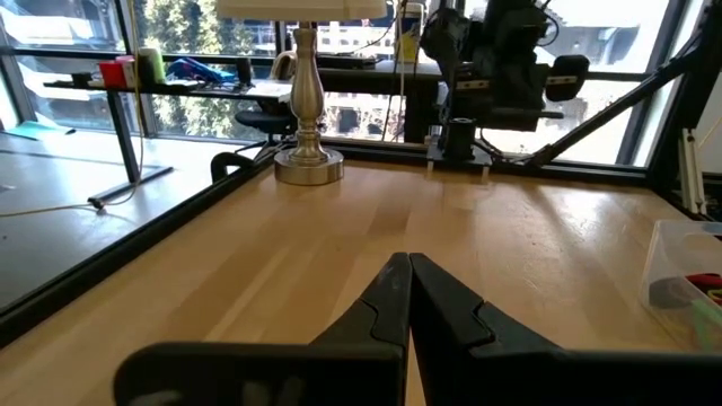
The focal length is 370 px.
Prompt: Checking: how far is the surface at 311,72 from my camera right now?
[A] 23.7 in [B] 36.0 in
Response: [A]

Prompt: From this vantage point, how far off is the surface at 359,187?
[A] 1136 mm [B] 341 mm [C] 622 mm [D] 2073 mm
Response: [C]

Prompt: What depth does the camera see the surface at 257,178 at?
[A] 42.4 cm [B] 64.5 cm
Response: [B]

